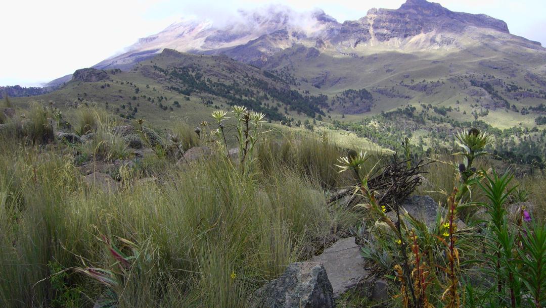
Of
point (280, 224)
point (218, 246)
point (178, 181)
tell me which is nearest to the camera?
point (218, 246)

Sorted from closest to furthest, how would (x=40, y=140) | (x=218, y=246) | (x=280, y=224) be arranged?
1. (x=218, y=246)
2. (x=280, y=224)
3. (x=40, y=140)

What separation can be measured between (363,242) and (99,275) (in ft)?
6.46

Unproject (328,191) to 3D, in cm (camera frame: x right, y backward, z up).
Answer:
(69, -376, -46)

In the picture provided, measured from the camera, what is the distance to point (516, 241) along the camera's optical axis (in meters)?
1.42

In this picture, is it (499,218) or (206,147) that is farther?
(206,147)

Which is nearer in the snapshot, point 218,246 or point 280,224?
point 218,246

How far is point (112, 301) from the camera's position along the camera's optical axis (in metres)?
1.65

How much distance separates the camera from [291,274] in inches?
71.1

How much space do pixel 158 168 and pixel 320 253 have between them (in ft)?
9.74

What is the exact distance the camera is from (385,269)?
2.16 meters

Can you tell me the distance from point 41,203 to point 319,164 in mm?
3566

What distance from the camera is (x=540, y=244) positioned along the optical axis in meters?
1.06

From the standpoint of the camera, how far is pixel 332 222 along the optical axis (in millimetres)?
2967

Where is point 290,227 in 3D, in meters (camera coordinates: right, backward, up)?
(0.16, -2.74, -0.66)

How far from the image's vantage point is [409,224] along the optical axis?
2.70m

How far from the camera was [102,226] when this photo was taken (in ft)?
7.66

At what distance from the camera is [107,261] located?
1939 millimetres

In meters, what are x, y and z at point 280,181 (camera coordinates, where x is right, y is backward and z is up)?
(0.09, -3.57, -0.32)

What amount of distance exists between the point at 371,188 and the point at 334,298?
5.18ft

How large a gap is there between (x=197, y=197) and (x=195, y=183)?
0.21 m

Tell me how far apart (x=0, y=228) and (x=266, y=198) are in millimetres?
1950

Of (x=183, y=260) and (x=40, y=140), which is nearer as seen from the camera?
(x=183, y=260)
